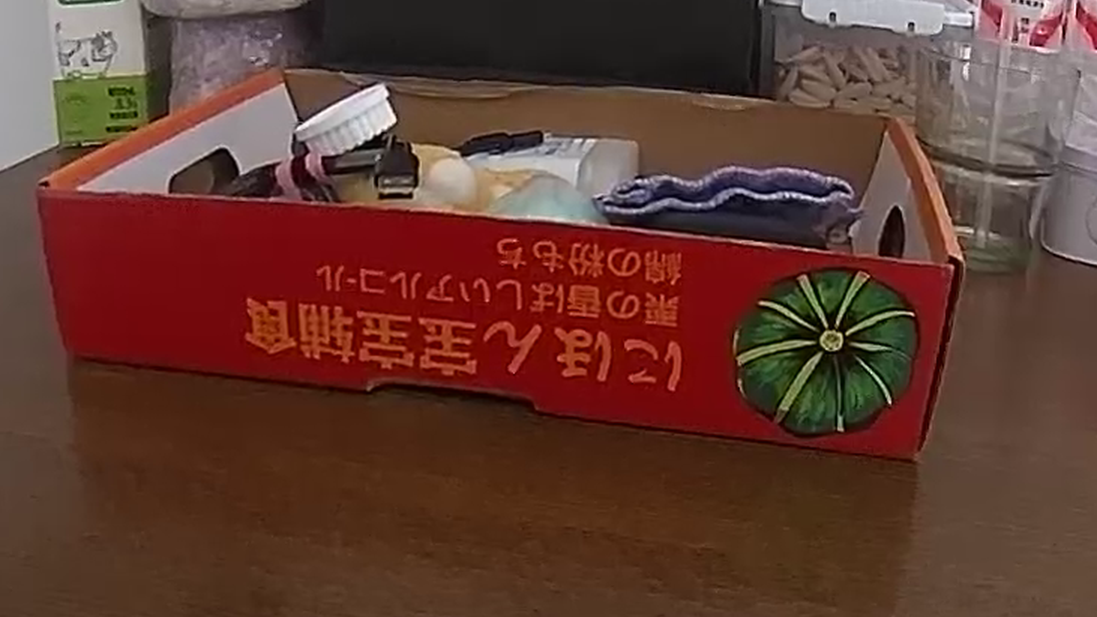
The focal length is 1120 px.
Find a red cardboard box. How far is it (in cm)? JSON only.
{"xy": [650, 329], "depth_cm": 35.3}
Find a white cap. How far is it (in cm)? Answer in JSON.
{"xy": [366, 111], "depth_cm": 42.2}
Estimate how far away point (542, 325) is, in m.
0.361
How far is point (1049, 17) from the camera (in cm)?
56.3
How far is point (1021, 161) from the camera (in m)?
0.497
